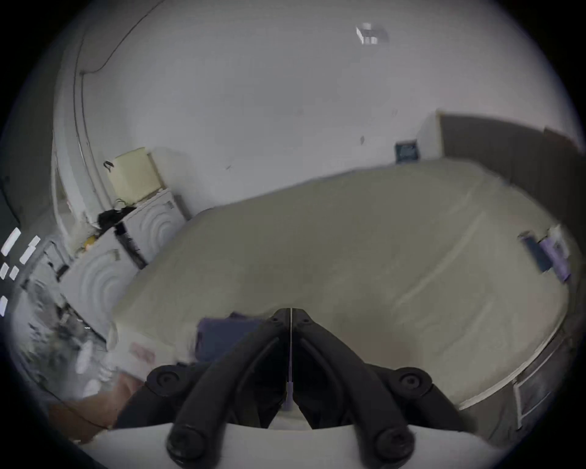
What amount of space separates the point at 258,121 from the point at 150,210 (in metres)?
1.029

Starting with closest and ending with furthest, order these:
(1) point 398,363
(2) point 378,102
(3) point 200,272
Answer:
(1) point 398,363 < (3) point 200,272 < (2) point 378,102

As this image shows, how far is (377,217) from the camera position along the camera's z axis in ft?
1.632

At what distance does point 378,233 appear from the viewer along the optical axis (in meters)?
0.435

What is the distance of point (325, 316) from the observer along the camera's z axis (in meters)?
0.297

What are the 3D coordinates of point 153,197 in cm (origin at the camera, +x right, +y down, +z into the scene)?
(-110.5, -29.6, 106.7)

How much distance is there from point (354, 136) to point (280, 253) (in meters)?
0.932

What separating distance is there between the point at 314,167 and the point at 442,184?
79.9cm

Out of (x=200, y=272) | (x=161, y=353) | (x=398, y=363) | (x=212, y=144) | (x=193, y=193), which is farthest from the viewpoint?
(x=193, y=193)

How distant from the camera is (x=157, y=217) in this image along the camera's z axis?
1088 mm

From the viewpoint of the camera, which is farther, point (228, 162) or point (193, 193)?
point (193, 193)

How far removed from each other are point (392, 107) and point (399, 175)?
21.33 inches

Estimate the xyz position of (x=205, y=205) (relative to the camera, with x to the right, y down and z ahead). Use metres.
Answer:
(-0.793, -0.263, 1.433)

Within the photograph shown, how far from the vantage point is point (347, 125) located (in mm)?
926

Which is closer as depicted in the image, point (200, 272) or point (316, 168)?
point (200, 272)

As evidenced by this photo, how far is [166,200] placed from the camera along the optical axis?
1.198 meters

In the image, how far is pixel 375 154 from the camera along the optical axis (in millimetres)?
992

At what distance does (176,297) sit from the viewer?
1.565 ft

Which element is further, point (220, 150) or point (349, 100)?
point (220, 150)

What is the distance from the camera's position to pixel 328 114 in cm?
91.0

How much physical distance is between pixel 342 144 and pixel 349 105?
269 millimetres

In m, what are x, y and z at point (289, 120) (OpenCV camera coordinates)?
(-0.023, -0.737, 0.966)

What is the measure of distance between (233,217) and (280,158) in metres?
0.529
